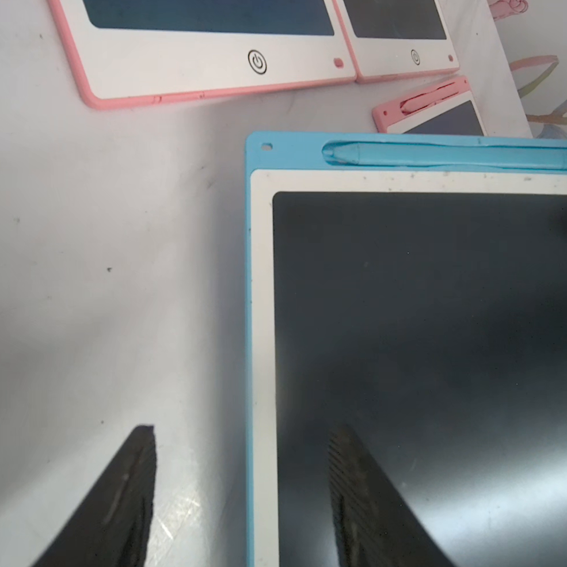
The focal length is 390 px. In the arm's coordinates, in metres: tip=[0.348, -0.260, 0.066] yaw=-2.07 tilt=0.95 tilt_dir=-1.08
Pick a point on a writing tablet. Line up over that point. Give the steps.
Writing tablet: at (474, 316)
Going straight down, the gripper lands at: (147, 417)
Offset right in the image ≈ 0.104 m
Offset up in the image ≈ 0.034 m
Image right, in the arm's axes = (cos(yaw), sin(yaw)) = (cos(-2.07), sin(-2.07)) = (-0.479, -0.878)
Image up, in the arm's axes = (-sin(yaw), cos(yaw)) = (0.878, -0.479)
Move = offset right × image right + offset up × image up = 0.104 × (-0.479, -0.878) + 0.034 × (0.878, -0.479) = (-0.020, -0.108) m
New position = tip + move = (0.348, -0.260) + (-0.020, -0.108) = (0.328, -0.368) m
Length of the move = √((-0.020)² + (-0.108)²) = 0.110 m
Lined up before the move (within 0.02 m)? 0.110 ≥ 0.02, so no
